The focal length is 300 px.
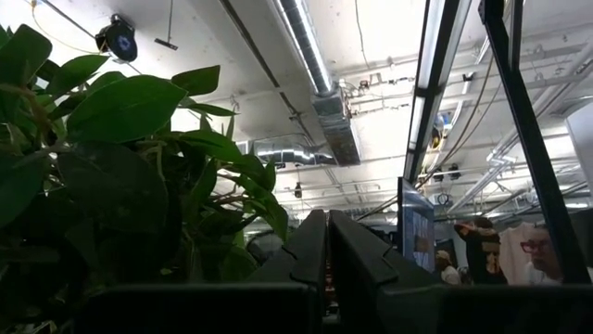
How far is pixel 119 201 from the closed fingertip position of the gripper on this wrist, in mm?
71

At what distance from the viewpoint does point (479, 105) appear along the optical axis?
3.136m

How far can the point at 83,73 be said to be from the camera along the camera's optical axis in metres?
0.155

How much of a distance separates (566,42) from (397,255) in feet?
11.275

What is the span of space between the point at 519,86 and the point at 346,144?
9.237 feet

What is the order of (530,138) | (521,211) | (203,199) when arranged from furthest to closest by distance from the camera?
(521,211) → (530,138) → (203,199)

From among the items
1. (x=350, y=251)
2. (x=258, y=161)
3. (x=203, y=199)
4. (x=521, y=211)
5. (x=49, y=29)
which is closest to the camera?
(x=350, y=251)

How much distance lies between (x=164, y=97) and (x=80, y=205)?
48mm

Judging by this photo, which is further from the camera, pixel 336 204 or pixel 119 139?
pixel 336 204

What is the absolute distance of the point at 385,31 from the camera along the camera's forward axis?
248.8 cm

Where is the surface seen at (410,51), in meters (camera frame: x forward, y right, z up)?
(2.669, 0.998, 1.059)

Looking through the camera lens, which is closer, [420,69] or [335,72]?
[420,69]

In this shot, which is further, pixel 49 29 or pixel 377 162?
pixel 377 162

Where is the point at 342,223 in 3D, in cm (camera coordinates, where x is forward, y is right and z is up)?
(9.1, 1.3, -1.6)

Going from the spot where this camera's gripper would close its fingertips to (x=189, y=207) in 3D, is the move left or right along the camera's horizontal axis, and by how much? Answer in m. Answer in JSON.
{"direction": "left", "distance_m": 0.064}

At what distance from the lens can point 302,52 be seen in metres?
2.302

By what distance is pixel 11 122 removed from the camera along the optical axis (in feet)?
0.391

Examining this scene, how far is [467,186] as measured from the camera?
4973mm

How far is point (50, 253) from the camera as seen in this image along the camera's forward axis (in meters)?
0.121

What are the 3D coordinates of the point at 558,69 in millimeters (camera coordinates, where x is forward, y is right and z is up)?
(2677, 2336, 910)

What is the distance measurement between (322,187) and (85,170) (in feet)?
16.433

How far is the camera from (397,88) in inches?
117.01

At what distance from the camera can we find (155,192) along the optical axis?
0.105 metres

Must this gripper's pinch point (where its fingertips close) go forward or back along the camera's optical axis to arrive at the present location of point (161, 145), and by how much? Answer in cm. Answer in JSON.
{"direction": "forward", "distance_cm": 2.7}

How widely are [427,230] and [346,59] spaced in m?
1.886

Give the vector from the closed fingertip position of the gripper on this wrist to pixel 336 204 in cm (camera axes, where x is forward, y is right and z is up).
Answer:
(518.6, 65.1, -58.6)

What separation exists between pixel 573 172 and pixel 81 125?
529.4cm
